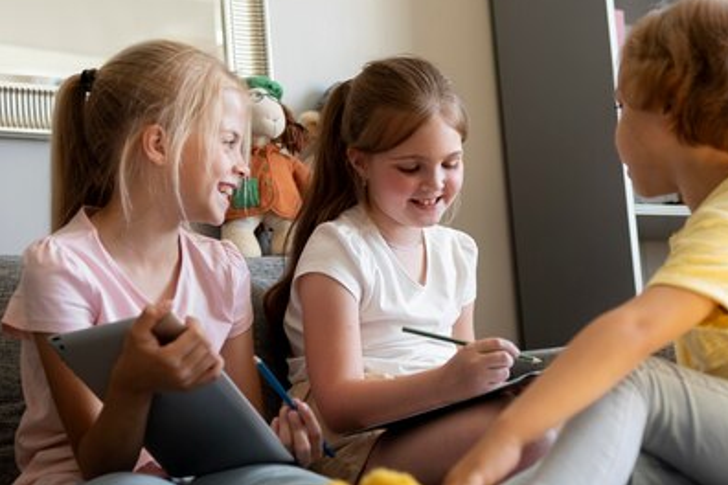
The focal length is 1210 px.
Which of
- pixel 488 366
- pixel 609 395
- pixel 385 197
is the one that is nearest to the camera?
pixel 609 395

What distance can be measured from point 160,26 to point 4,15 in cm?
27

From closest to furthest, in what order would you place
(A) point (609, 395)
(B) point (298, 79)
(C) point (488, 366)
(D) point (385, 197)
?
(A) point (609, 395) → (C) point (488, 366) → (D) point (385, 197) → (B) point (298, 79)

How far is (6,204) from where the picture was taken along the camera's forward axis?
2122 millimetres

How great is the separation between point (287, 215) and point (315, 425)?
822mm

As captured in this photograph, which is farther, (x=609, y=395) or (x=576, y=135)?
(x=576, y=135)

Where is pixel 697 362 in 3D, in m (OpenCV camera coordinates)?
(0.33, 0.12, 1.17)

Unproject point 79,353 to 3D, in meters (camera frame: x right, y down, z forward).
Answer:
(-0.28, 0.11, 1.20)

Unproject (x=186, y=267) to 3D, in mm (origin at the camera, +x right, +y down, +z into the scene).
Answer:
(-229, 32, 1588)

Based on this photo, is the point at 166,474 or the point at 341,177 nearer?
the point at 166,474

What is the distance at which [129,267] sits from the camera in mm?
1527

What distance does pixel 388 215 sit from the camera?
169cm

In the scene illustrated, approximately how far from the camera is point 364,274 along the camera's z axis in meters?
1.59

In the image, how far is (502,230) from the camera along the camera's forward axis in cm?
265

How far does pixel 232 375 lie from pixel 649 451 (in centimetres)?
68

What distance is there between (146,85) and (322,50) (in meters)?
0.96

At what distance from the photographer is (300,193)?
2.24m

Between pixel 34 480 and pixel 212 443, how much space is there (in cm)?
25

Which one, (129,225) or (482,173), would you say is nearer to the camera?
(129,225)

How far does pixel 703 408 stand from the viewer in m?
1.03

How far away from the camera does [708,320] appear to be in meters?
1.03

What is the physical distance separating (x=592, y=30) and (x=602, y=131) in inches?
7.9

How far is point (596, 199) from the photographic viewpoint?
2380mm
